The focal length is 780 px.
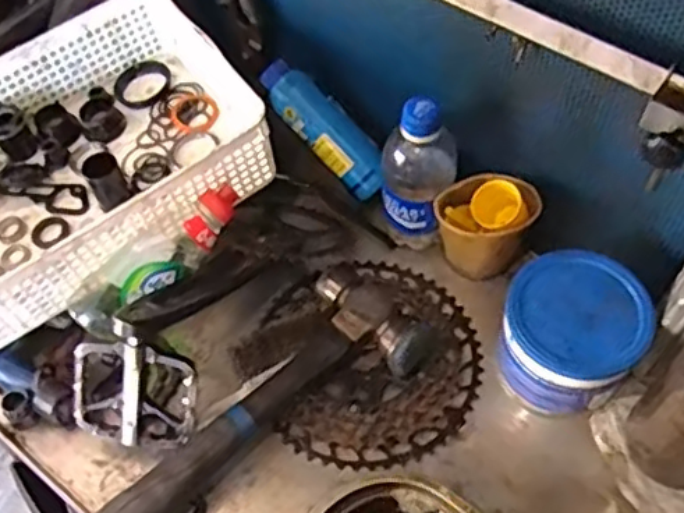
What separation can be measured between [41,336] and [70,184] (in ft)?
0.47

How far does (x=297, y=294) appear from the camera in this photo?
2.356 ft

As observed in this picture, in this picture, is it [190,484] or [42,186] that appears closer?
[190,484]

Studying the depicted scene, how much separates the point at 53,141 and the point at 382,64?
12.86 inches

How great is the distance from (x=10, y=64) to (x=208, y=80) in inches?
7.55

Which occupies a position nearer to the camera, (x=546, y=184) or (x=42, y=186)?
(x=546, y=184)

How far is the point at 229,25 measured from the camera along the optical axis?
761mm

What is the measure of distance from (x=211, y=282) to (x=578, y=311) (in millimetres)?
287

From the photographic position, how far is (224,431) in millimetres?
596

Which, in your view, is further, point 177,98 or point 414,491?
point 177,98

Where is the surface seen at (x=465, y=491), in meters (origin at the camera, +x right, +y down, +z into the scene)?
(0.096, 0.181, 0.610)

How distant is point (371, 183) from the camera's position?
28.83 inches

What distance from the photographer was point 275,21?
0.72m

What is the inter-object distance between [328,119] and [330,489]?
0.33m

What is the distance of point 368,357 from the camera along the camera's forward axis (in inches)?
26.33

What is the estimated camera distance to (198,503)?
0.60 meters

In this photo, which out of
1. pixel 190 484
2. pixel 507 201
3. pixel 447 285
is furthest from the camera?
pixel 447 285

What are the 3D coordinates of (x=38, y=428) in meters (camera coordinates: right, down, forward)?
(-0.256, 0.145, 0.649)

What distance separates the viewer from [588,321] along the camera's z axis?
1.898 feet

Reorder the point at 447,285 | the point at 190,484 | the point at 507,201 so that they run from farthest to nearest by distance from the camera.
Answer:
the point at 447,285 → the point at 507,201 → the point at 190,484

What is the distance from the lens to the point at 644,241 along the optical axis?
622mm

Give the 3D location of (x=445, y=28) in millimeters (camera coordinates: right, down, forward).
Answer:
(79, -174, 603)

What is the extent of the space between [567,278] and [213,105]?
1.222ft
